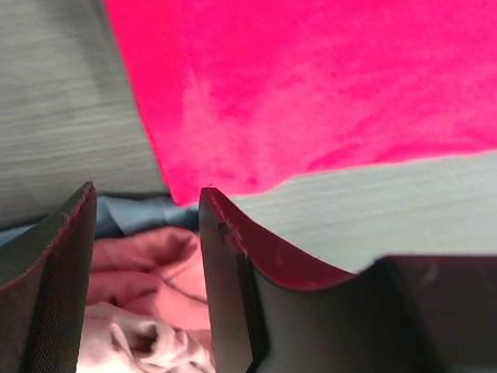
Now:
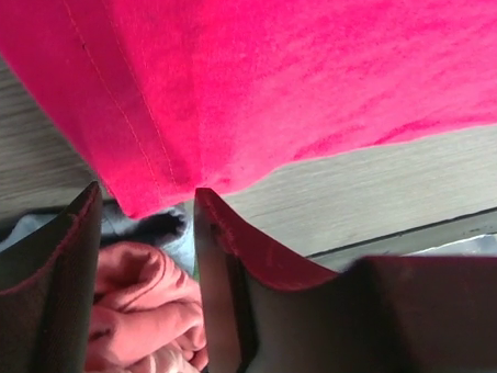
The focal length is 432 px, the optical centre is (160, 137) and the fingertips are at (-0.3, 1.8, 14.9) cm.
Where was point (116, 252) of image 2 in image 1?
[164, 234]
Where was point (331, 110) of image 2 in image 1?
[333, 127]
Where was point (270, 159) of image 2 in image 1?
[287, 165]
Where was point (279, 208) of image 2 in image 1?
[300, 229]
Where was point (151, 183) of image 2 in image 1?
[197, 174]
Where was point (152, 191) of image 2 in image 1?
[197, 182]
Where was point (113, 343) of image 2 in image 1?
[158, 301]
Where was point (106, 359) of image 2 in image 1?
[152, 311]
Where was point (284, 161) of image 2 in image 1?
[299, 171]
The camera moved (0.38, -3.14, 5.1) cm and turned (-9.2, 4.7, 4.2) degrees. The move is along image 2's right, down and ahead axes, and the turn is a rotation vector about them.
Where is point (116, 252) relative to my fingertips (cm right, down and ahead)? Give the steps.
In image 1: (164, 234)
Lens distortion: small
Corrected for the turn = (164, 234) rotated by (9.2, -4.7, -4.2) degrees = (133, 164)
Parallax in y = 164 - 252 = -88 px
Pixels from centre = 164 - 137 = 27 px
Depth = (focal length * move down - pixels from centre * move ahead) / parallax = (432 * (-3.14) - 27 * 5.1) / (-88) = (-1356.48 - 137.7) / (-88) = -1494.18 / (-88) = 17.0 cm
Right of the camera = (x - centre x) * depth / focal length = (116 - 160) * 17.0 / 432 = -1.7 cm
Down from the camera = (y - centre y) * depth / focal length = (252 - 137) * 17.0 / 432 = 4.5 cm
From the fingertips = (right, down, depth) - fingertips = (-1.7, 4.5, 17.0) - (-0.3, 1.8, 14.9) = (-1.4, 2.7, 2.1) cm
Is that point where the fingertips would close? no
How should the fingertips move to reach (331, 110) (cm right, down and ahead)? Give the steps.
In image 1: (333, 127)
Lens distortion: small
Corrected for the turn = (333, 127) rotated by (9.2, -4.7, -4.2) degrees = (292, 47)
Parallax in y = 47 - 110 = -63 px
Pixels from centre = 47 - 137 = -90 px
Depth = (focal length * move down - pixels from centre * move ahead) / parallax = (432 * (-3.14) - (-90) * 5.1) / (-63) = (-1356.48 - (-459)) / (-63) = -897.48 / (-63) = 14.2 cm
Right of the camera = (x - centre x) * depth / focal length = (331 - 160) * 14.2 / 432 = 5.6 cm
Down from the camera = (y - centre y) * depth / focal length = (110 - 137) * 14.2 / 432 = -0.9 cm
From the fingertips = (right, down, depth) - fingertips = (5.6, -0.9, 14.2) - (-0.3, 1.8, 14.9) = (5.9, -2.7, -0.7) cm
Is that point where the fingertips would close? no
